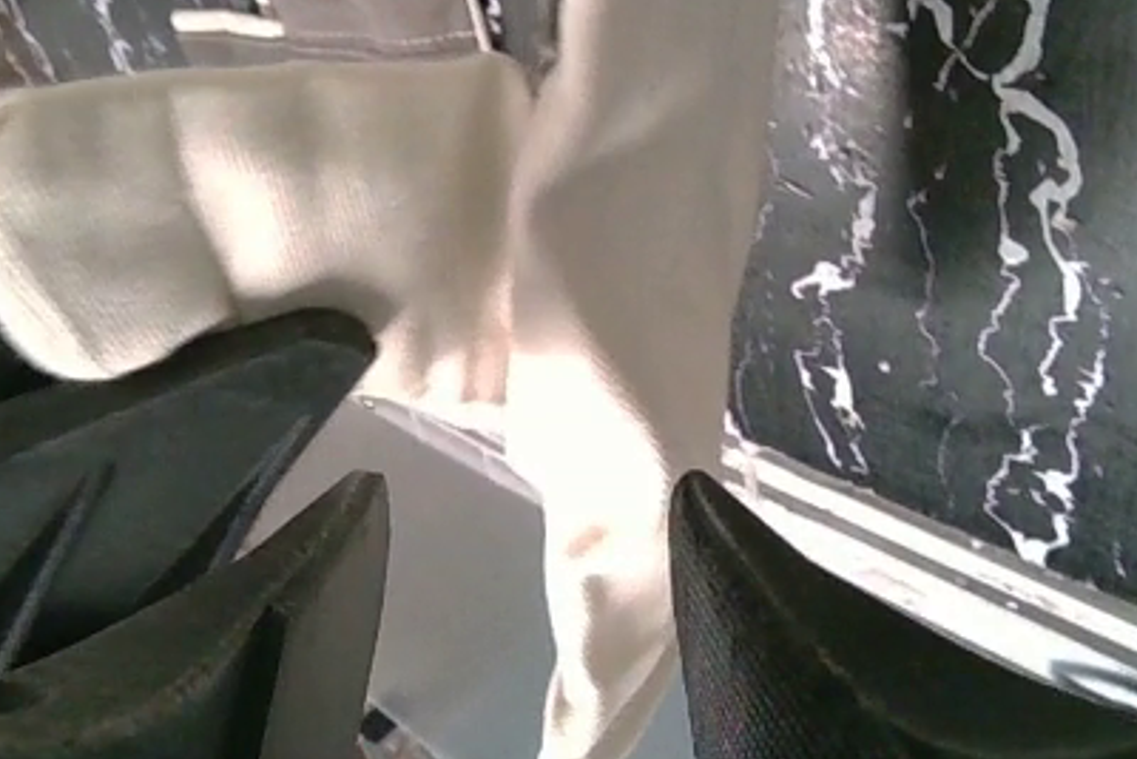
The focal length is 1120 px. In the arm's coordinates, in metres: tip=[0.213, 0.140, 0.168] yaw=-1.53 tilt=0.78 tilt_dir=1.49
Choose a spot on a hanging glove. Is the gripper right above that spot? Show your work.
Hanging glove: pixel (618, 305)
Where the gripper would land: (604, 432)
Offset right in the image ≈ -0.004 m
Offset up in the image ≈ 0.017 m
Image right, in the arm's axes = (cos(yaw), sin(yaw)) = (cos(-1.53), sin(-1.53)) = (0.041, -0.999)
Image up, in the arm's axes = (-sin(yaw), cos(yaw)) = (0.999, 0.041)
Move = offset right · image right + offset up · image up = -0.004 · (0.041, -0.999) + 0.017 · (0.999, 0.041) = (0.017, 0.005) m
Goal = tip + move = (0.213, 0.140) + (0.017, 0.005) = (0.230, 0.145) m
Distance to move = √(0.017² + 0.005²) = 0.018 m
Lined up (within 0.02 m)? 0.018 < 0.02, so yes
